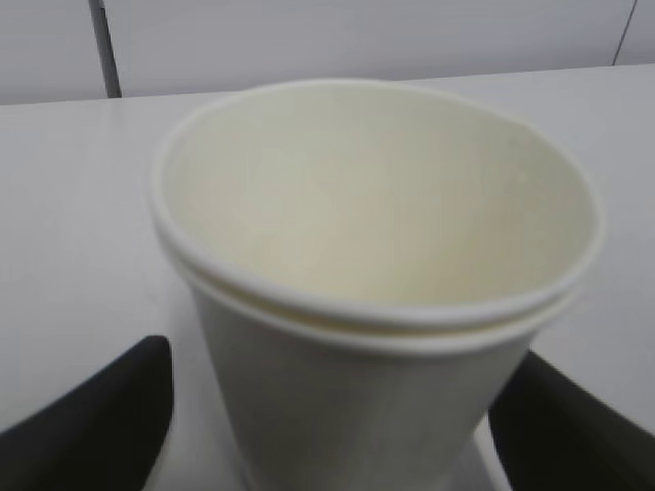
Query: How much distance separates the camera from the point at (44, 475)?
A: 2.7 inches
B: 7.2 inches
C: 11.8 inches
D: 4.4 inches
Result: A
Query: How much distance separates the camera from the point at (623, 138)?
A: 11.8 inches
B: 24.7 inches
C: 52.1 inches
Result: A
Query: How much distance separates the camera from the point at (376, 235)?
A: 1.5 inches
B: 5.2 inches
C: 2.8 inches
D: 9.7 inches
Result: B
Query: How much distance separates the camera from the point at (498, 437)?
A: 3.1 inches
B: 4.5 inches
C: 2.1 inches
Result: B
